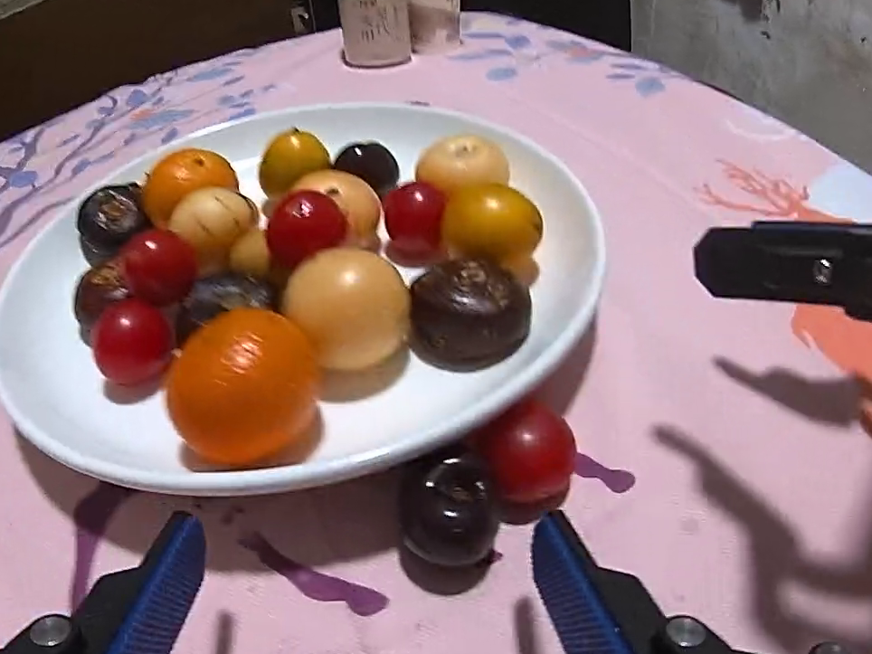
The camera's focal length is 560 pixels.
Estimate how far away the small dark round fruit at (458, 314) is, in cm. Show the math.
Actual size ~ 4.0 cm
Edge pixels: (412, 314), (530, 314)
Apparent size = 530 - 412 = 118 px
Distance = focal length * actual size / apparent size = 560 * 4.0 / 118 = 19.0 cm
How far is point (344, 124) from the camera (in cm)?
30.0
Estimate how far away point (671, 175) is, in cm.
28.7
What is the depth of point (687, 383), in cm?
18.1
